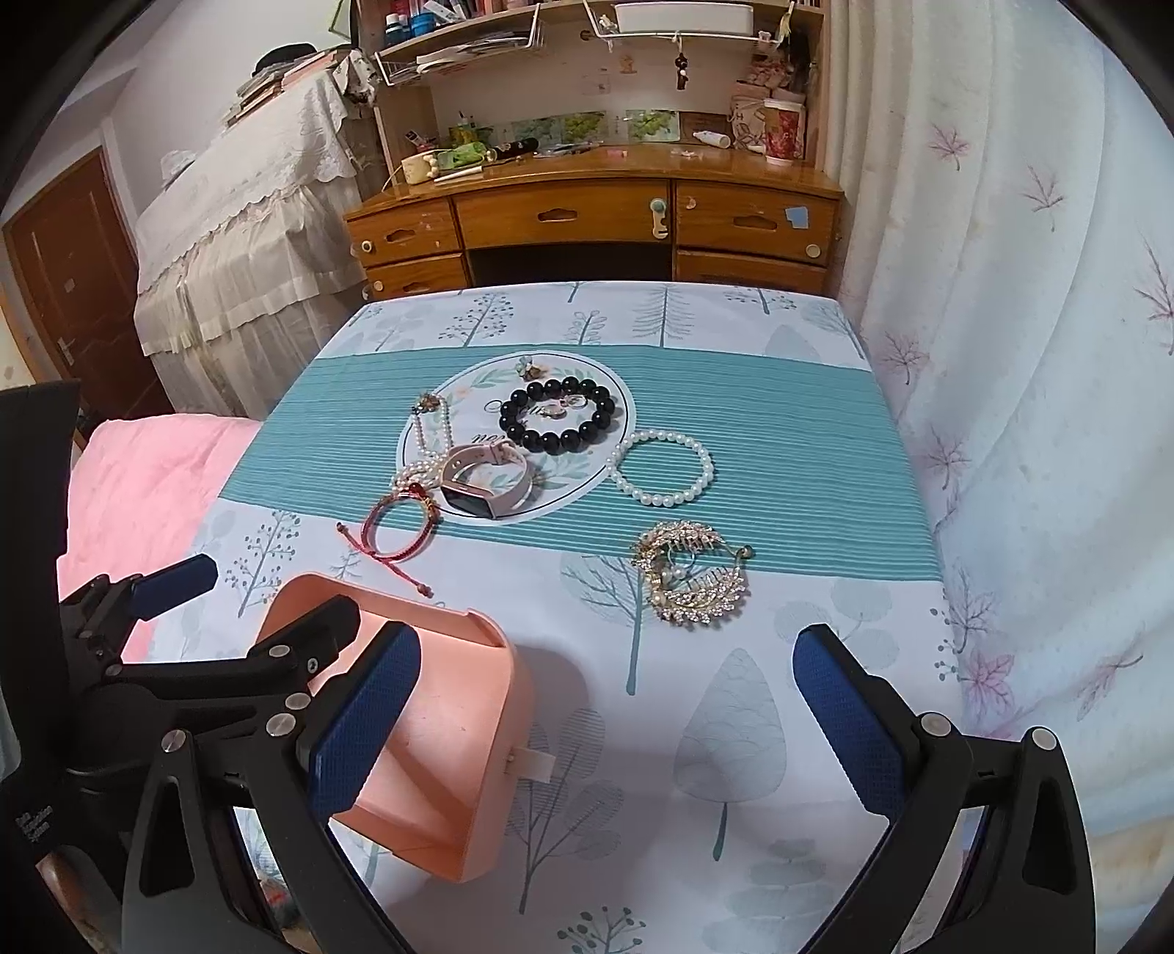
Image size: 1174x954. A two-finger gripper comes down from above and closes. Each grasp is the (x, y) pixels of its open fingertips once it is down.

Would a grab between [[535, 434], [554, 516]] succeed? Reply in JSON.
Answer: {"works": false, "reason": "slips"}

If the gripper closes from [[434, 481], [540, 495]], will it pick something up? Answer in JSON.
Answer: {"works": true}

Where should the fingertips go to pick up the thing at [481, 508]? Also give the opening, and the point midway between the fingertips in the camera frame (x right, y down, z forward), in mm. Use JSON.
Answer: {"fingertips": [[434, 507], [539, 459]], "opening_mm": 87, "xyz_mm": [-88, -17, 325]}

